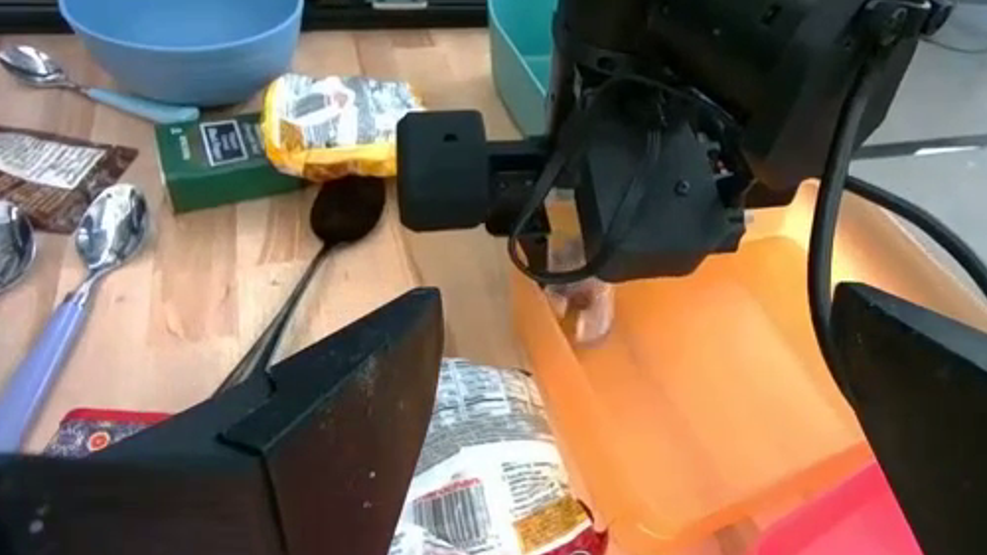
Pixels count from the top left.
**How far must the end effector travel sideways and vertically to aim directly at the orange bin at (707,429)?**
right: 54mm, down: 186mm

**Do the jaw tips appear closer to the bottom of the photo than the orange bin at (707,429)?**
no

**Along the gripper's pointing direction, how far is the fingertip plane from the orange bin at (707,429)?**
199mm

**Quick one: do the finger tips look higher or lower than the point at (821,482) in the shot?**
higher

